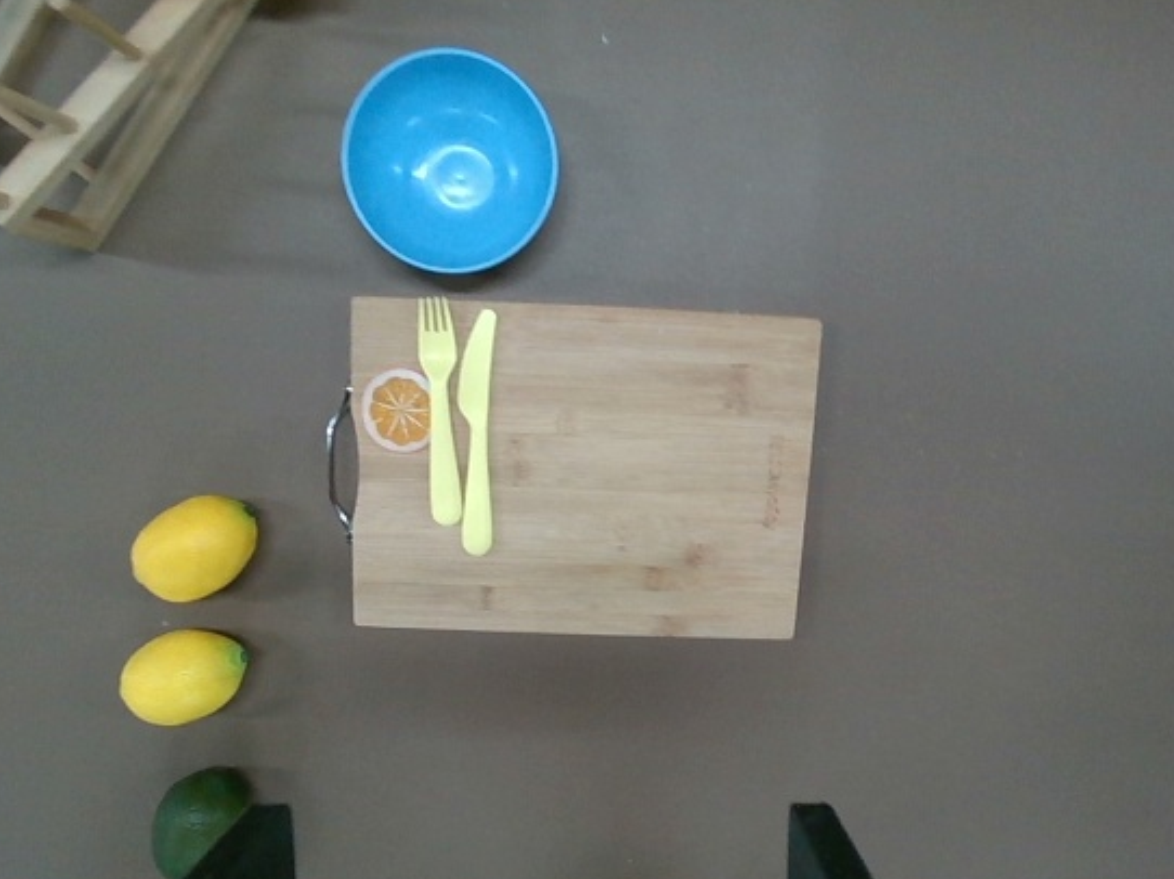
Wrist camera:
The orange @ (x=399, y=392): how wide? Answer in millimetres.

47 millimetres.

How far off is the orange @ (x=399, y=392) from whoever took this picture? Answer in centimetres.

58.0 centimetres.

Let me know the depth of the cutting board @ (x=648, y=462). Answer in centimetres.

60.1 centimetres.

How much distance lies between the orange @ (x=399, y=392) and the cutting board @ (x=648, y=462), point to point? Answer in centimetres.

18.1 centimetres.

